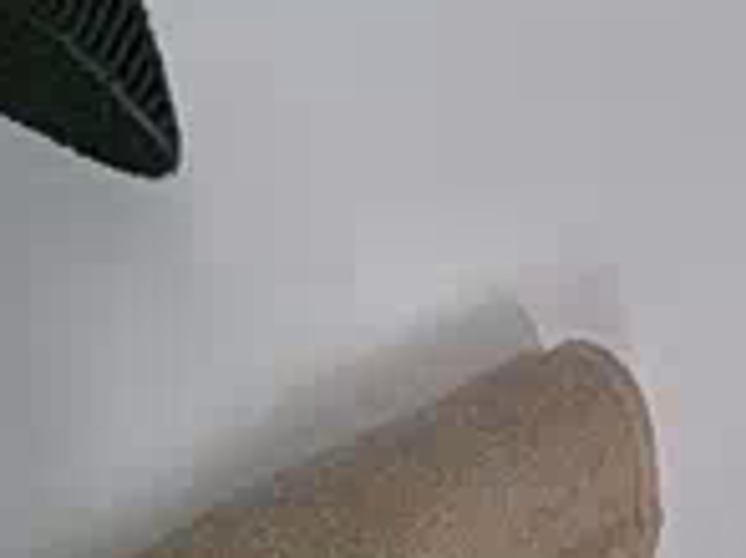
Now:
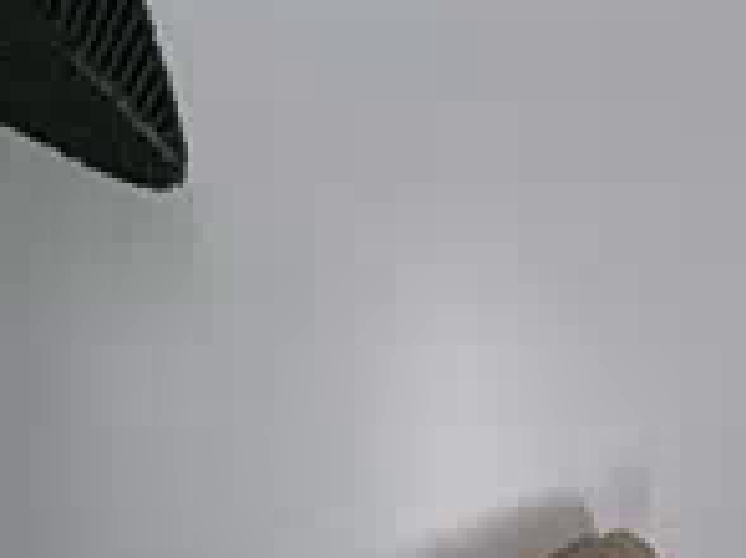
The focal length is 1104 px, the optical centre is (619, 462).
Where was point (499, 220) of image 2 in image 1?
[456, 230]
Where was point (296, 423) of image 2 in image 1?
[261, 426]
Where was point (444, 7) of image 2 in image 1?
[397, 26]
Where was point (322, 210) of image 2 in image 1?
[282, 220]
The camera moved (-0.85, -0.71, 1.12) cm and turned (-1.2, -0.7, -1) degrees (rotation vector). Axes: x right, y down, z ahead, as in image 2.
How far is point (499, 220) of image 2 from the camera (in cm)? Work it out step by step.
Same point in image 1: (456, 230)
Lens distortion: small
Without the rotation = (456, 230) rotated by (1.2, 0.7, 1) degrees = (473, 203)
Shift in x = 473 − 499 = -26 px
Pixels from centre = 473 − 619 = -146 px
Depth = (focal length × move right − pixels from centre × move ahead) / shift = (1104 × (-0.85) − (-146) × 1.12) / (-26) = (-938.4 − (-163.52)) / (-26) = -774.88 / (-26) = 29.8 cm
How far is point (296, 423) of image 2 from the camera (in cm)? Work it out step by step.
Same point in image 1: (261, 426)
Lens distortion: small
Without the rotation = (261, 426) rotated by (1.2, 0.7, 1) degrees = (276, 397)
Shift in y = 397 − 423 = -26 px
Pixels from centre = 397 − 462 = -65 px
Depth = (focal length × move down − pixels from centre × move ahead) / shift = (1104 × (-0.71) − (-65) × 1.12) / (-26) = (-783.84 − (-72.8)) / (-26) = -711.04 / (-26) = 27.3 cm
